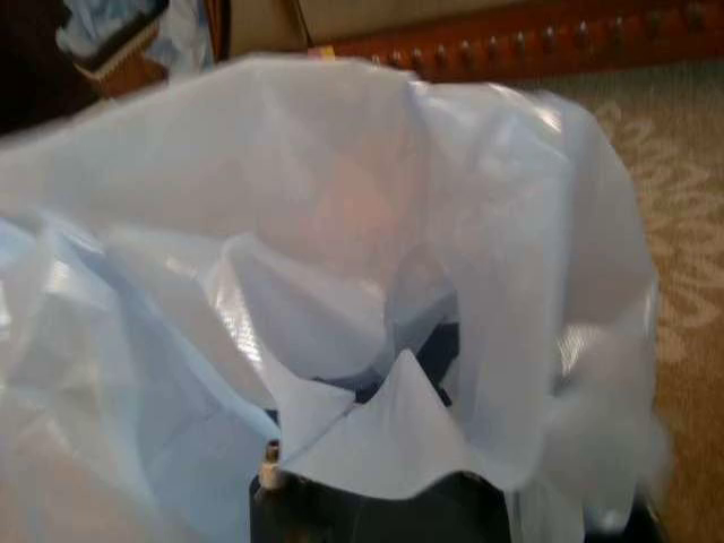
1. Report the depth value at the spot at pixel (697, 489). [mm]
340 millimeters
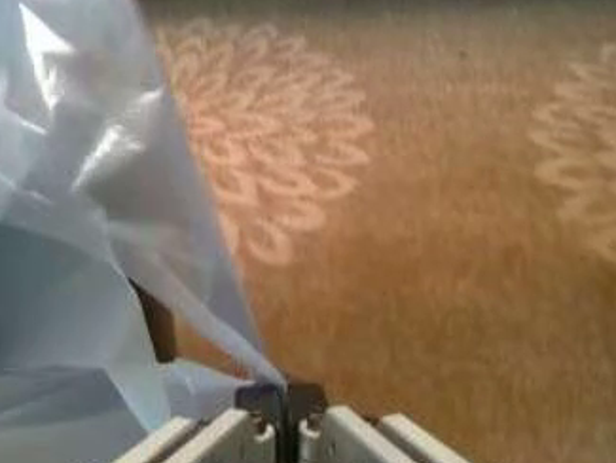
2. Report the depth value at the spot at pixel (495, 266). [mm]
520 millimeters
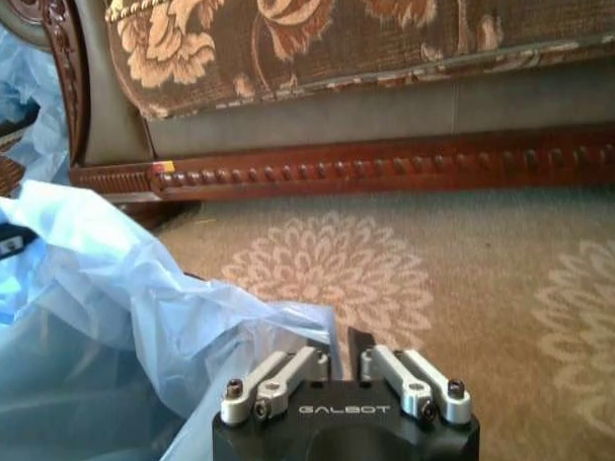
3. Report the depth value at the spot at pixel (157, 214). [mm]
941 millimeters
